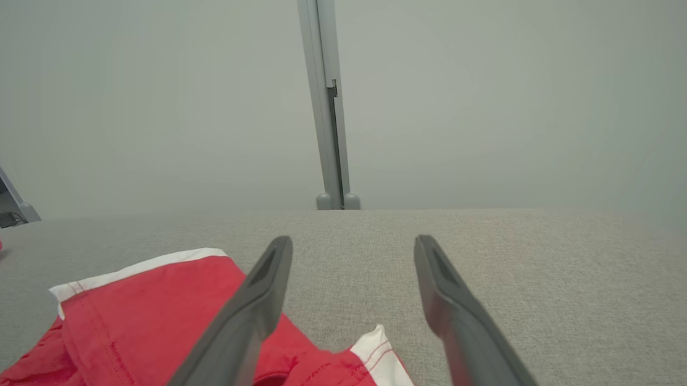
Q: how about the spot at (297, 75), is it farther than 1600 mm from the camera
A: No
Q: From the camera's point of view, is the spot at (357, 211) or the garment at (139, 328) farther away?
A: The spot at (357, 211)
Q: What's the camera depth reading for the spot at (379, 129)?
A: 683 mm
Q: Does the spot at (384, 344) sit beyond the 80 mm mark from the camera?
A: Yes
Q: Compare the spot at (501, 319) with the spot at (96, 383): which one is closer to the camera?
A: The spot at (96, 383)
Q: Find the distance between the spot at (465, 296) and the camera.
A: 76 mm
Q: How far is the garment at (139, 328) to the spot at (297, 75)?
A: 574 mm
